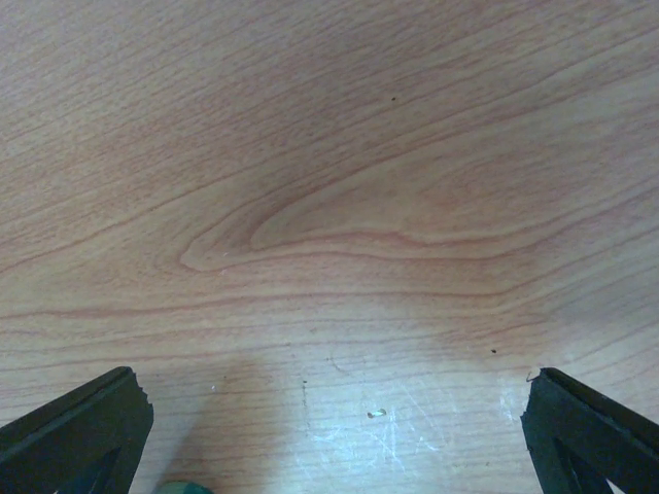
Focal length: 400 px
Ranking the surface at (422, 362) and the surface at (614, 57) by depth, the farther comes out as the surface at (422, 362).
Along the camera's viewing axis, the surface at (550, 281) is 111 mm out.
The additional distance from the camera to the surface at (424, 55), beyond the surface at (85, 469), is 36 mm.
